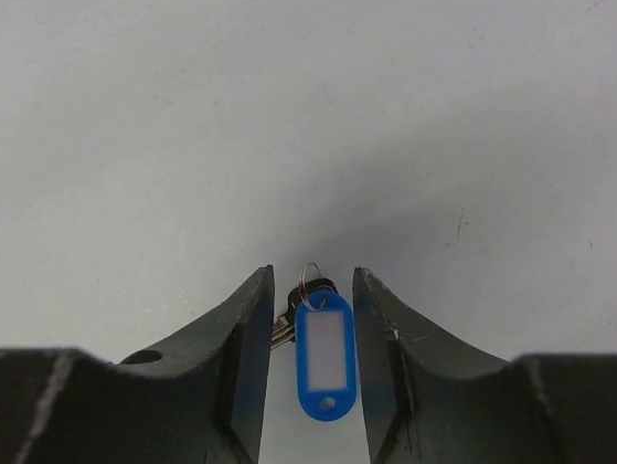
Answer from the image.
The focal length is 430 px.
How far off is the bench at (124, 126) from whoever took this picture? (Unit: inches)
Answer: Approx. 6.6 inches
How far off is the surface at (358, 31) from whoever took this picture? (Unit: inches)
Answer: Approx. 6.8 inches
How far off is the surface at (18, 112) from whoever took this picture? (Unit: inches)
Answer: Approx. 6.6 inches
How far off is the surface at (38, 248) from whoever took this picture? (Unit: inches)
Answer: Approx. 6.5 inches
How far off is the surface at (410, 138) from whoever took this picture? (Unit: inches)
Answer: Approx. 6.8 inches
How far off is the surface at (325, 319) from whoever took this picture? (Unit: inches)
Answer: Approx. 6.5 inches
